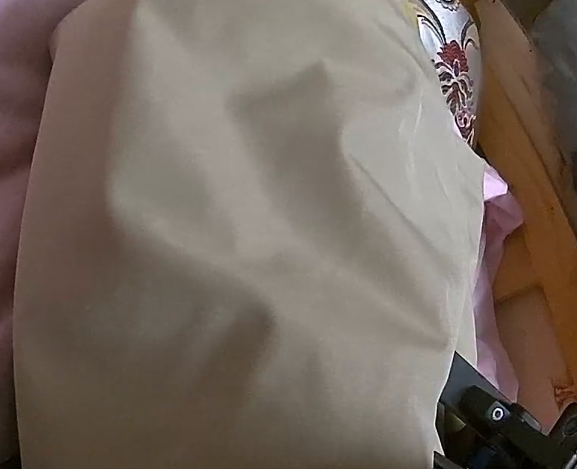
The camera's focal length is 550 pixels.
Q: As seen in the photo, which lies farther from the camera: the surface at (513, 18) or the surface at (88, 22)? Answer in a sentence.
A: I think the surface at (513, 18).
Q: From this vantage point, how far off is the surface at (136, 60)? Measure in centimeters. Tell me briefly.
A: Depth: 12.0 centimetres.
Q: Estimate the real-world distance between the surface at (163, 409) and the surface at (38, 203). Measure in centimeters. Tell me briefly.
A: Looks like 5.8 centimetres.
Q: Please report how much more distance separates the camera from the surface at (521, 321) than from the surface at (38, 203). Measure in centimeters. Tell me briefly.
A: 38.9 centimetres.
